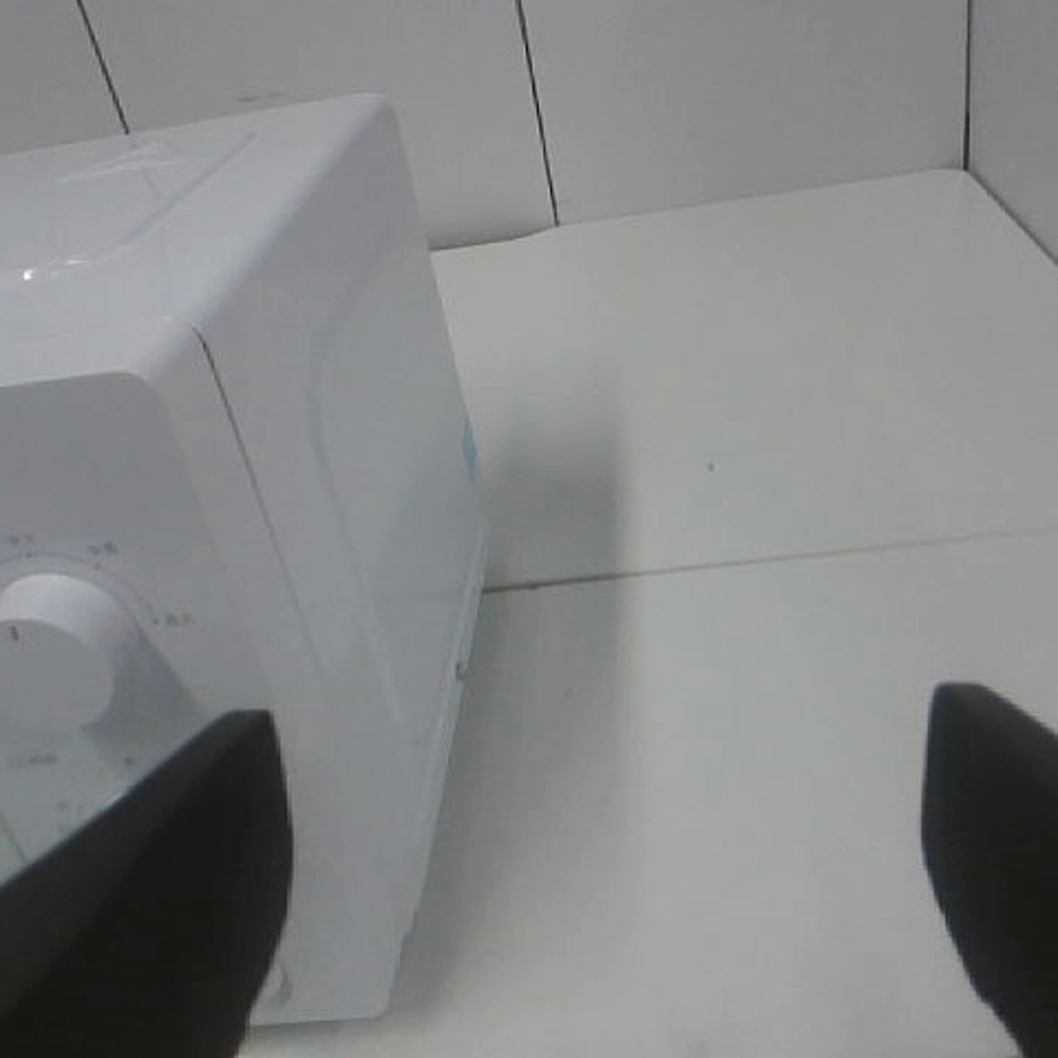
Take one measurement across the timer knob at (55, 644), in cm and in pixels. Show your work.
True size ≈ 3.9 cm
Edges: (17, 721), (88, 581)
Apparent size = √((88 - 17)² + (721 - 581)²) = 157 px
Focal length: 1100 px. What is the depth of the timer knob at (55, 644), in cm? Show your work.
Depth = focal length · true size / apparent size = 1100 · 3.9 / 157 = 27.3 cm
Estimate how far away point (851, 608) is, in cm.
48.8
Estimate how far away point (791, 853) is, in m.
0.386
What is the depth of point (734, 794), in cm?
41.0
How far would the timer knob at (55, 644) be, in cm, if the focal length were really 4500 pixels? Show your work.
Depth = focal length · true size / apparent size = 4500 · 3.9 / 157 = 111.8 cm
